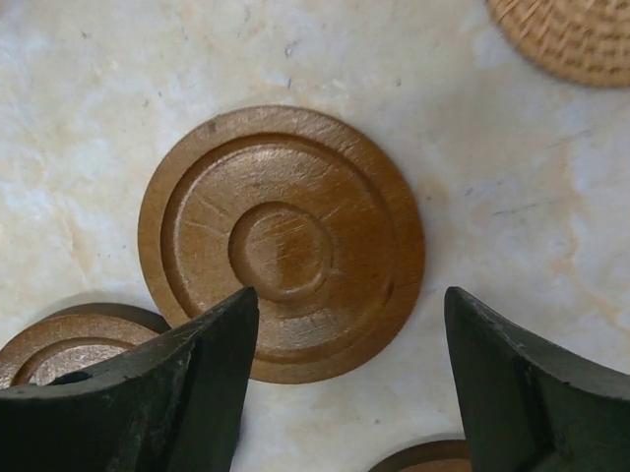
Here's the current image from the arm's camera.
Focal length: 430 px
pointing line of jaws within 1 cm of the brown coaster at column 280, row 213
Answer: no
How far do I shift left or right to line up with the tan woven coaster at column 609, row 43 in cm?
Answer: right by 8.7 cm
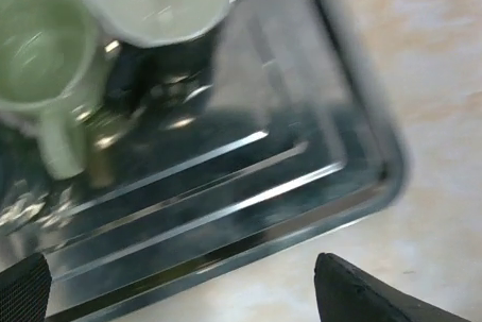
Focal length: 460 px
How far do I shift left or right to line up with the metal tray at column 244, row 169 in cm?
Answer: right by 4.7 cm
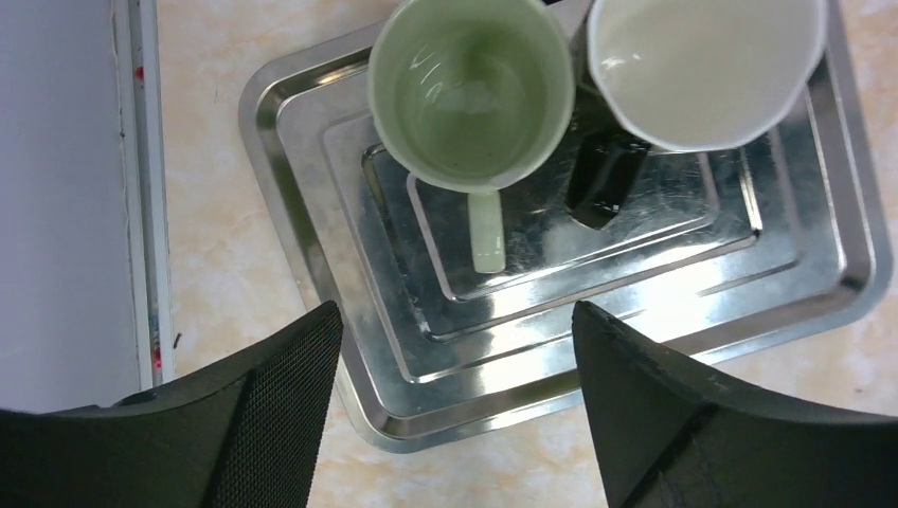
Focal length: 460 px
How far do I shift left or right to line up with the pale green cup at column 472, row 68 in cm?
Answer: right by 0.9 cm
